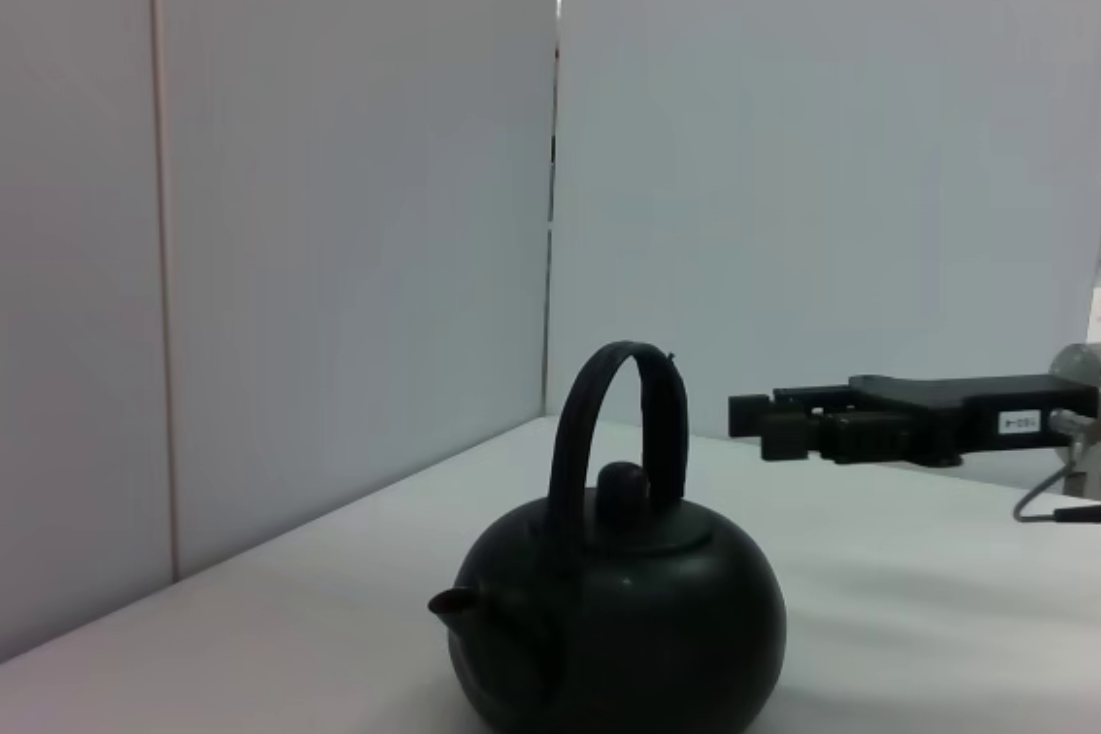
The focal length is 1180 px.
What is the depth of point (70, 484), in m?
0.54
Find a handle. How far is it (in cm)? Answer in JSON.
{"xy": [663, 399], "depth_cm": 48.6}
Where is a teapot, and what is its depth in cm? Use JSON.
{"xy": [614, 616], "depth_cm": 41.5}
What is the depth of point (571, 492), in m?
0.42
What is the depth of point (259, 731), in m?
0.47
